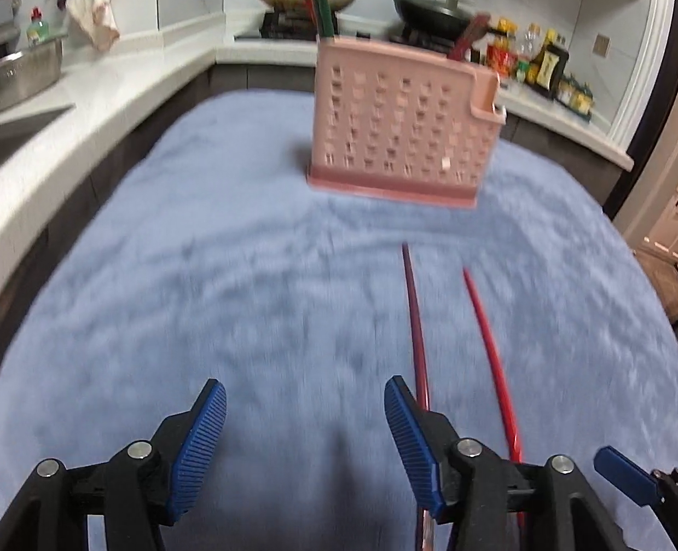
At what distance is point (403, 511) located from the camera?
144 mm

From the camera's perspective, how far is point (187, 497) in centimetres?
6.4

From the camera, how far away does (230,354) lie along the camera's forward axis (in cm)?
18.6

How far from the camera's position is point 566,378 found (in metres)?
0.212

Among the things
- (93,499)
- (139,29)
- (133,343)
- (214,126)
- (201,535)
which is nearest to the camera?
(93,499)

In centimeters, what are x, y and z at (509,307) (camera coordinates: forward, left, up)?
(25.0, -14.1, -2.4)

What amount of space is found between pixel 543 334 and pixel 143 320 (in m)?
0.298

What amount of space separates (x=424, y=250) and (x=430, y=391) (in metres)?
0.124

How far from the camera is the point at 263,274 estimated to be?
233 mm

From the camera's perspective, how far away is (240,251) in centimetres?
24.6

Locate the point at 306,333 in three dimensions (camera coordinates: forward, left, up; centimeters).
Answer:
(20.6, 2.0, -3.6)

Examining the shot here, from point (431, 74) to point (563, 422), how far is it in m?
0.289

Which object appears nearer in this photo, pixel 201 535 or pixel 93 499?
pixel 93 499

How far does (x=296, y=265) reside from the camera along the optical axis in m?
0.244

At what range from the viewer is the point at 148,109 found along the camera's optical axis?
396mm

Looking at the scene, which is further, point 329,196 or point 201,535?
point 329,196

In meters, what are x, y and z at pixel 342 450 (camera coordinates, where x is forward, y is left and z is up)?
(0.163, -0.004, -0.093)

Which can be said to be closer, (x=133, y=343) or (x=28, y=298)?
(x=133, y=343)

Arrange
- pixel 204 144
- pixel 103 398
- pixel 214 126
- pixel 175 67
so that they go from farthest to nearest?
pixel 175 67 → pixel 214 126 → pixel 204 144 → pixel 103 398

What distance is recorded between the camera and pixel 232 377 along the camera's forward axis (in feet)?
0.581

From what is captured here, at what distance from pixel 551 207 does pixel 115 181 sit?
58.1 centimetres

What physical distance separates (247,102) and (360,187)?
0.974 ft

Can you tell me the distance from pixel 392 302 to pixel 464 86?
200mm
